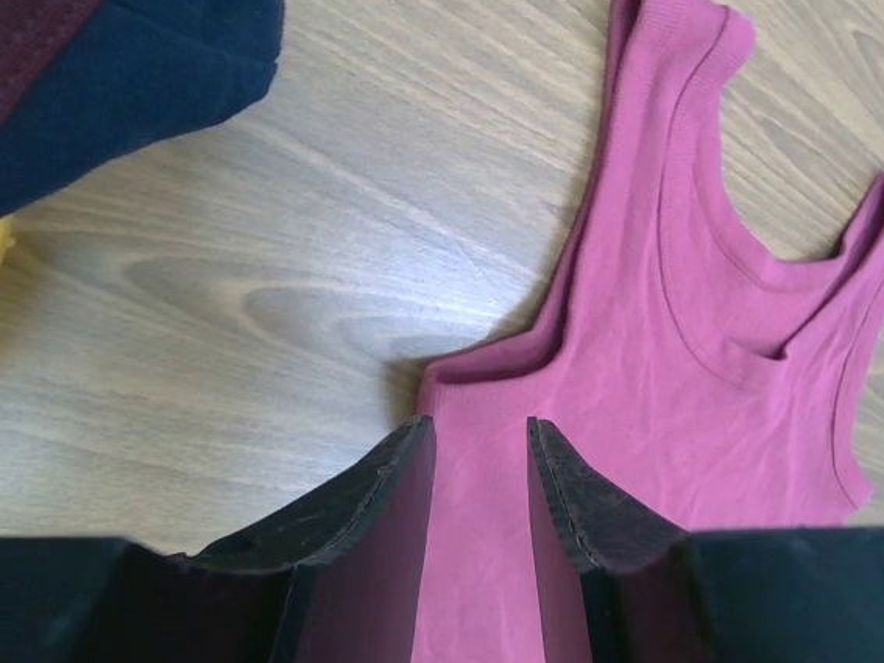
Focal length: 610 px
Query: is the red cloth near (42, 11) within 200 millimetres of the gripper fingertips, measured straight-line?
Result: Yes.
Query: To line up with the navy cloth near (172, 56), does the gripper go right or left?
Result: left
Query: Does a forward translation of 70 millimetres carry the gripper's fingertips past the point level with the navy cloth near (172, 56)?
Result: Yes.
